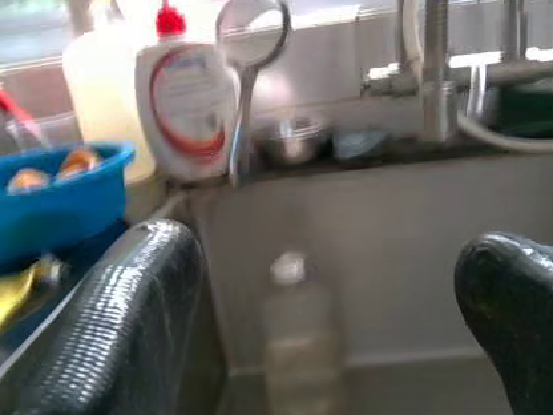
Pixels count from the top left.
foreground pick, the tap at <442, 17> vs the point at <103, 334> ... The point at <103, 334>
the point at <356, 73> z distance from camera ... 52.9 cm
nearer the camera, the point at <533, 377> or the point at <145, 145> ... The point at <533, 377>
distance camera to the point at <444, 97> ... 31.3 cm
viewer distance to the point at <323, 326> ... 50.0 cm
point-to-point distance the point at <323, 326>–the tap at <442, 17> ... 29.5 cm
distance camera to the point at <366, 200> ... 51.7 cm
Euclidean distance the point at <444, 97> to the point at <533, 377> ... 26.1 cm
